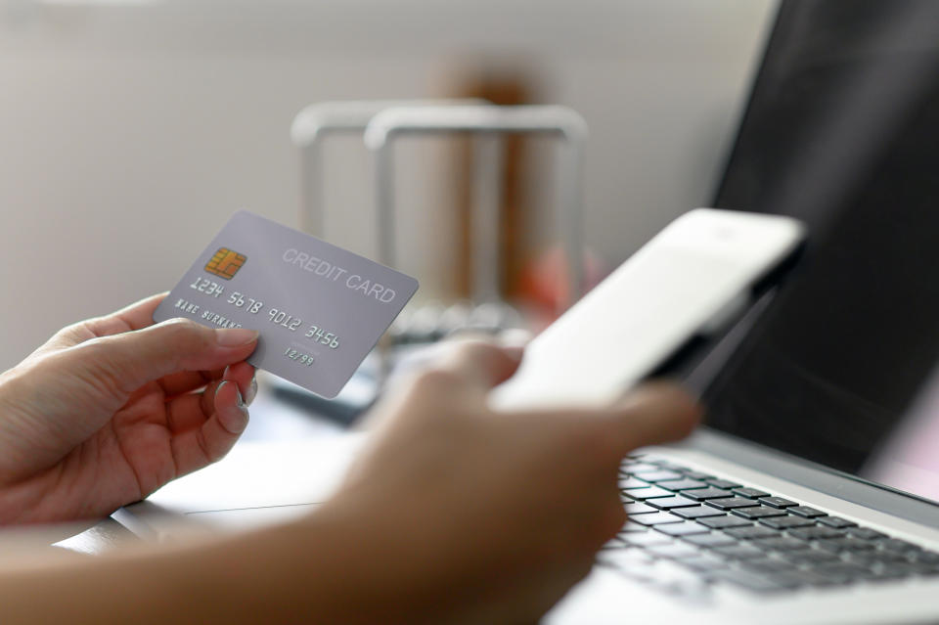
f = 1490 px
The segment joining the credit card @ 290,300 and the white smartphone @ 654,308 has a length of 139 mm.
